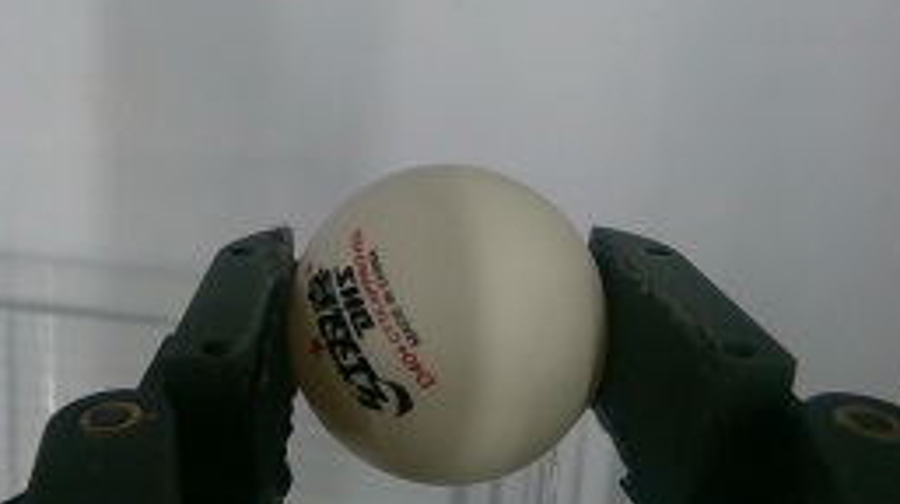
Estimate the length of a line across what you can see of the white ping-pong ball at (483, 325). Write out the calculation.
True size ≈ 3.4 cm
Opposite edges: (292, 325), (604, 325)
Apparent size = 604 - 292 = 312 px
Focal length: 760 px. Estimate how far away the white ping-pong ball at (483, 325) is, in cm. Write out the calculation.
Depth = focal length * true size / apparent size = 760 * 3.4 / 312 = 8.3 cm
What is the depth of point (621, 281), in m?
0.085
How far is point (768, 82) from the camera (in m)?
0.265
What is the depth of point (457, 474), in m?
0.080
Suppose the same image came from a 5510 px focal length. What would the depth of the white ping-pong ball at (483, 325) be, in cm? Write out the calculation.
Depth = focal length * true size / apparent size = 5510 * 3.4 / 312 = 60.0 cm
